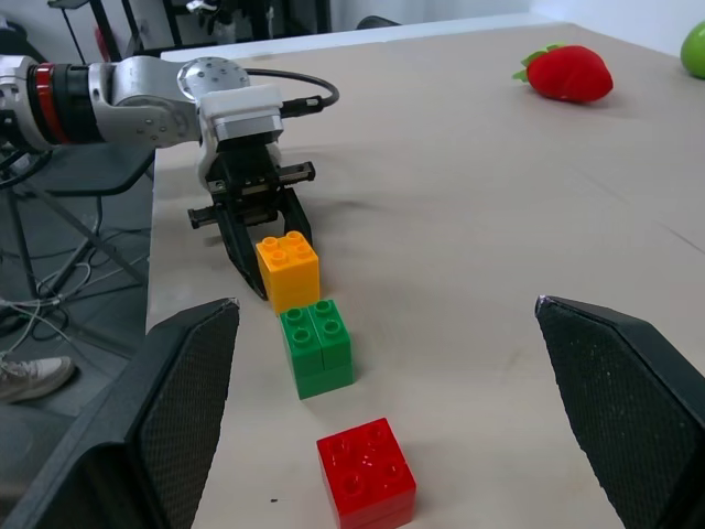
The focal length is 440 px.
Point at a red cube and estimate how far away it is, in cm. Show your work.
Position in the image: (370, 484)
Edge pixels: (328, 491), (407, 467)
Size in pixels = sqrt((407 - 328)**2 + (491 - 467)**2) = 83 px
Physical size ~ 3.0 cm
Depth = focal length * physical size / size in pixels = 440 * 3.0 / 83 = 15.9 cm
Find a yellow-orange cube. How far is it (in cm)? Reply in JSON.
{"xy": [288, 259], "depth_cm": 25.2}
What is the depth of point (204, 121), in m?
0.252
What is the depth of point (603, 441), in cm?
7.7
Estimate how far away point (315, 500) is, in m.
0.184
